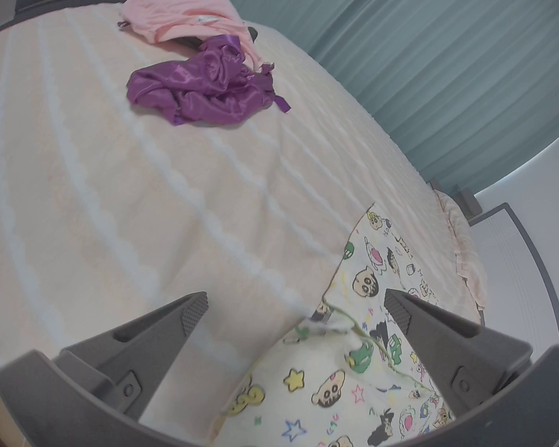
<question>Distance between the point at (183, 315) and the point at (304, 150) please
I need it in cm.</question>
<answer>approx 30.1 centimeters</answer>
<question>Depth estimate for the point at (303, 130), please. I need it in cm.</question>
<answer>It's about 34.1 centimeters away.</answer>
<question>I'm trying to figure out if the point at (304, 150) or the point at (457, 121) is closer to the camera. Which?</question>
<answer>The point at (304, 150) is nearer the lens.</answer>
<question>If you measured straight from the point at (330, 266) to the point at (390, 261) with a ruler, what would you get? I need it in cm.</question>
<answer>Just about 14.3 centimeters.</answer>
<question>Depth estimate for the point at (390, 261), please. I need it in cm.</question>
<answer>The camera is 29.0 centimeters from the point at (390, 261).</answer>
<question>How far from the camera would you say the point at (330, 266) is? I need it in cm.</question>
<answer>The depth is 22.4 centimeters.</answer>
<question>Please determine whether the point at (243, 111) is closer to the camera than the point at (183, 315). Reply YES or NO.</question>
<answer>NO</answer>
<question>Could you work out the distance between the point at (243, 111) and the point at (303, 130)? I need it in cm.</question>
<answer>I get 14.2 centimeters.</answer>
